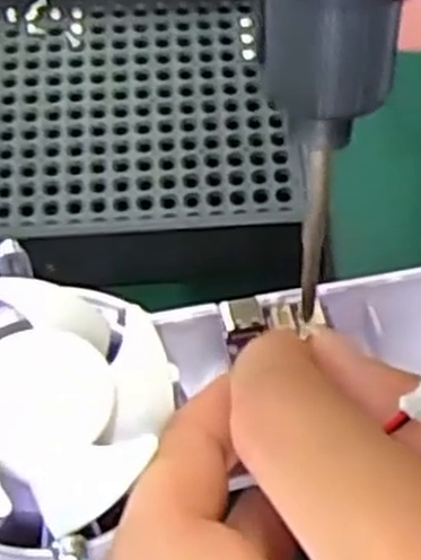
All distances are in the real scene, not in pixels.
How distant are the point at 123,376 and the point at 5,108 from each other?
0.105 m

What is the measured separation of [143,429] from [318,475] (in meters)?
0.053

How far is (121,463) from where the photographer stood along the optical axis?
0.157m

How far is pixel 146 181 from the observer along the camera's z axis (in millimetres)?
231

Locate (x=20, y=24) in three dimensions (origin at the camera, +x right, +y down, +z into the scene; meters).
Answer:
(-0.052, -0.070, 0.258)

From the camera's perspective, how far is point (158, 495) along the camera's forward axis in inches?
5.81

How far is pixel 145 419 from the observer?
6.67 inches

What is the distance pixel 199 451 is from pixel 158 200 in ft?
0.294

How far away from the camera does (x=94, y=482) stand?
0.515ft

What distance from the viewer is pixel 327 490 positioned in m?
0.123

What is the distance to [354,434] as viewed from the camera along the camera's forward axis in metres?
0.128

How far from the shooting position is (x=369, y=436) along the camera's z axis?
12.8 centimetres

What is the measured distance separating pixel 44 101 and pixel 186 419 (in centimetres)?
11.6

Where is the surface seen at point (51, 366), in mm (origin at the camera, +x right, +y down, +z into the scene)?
(-30, 17, 167)

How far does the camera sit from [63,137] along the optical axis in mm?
239

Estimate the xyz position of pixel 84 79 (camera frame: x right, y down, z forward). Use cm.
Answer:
(-3.4, -5.4, 24.8)
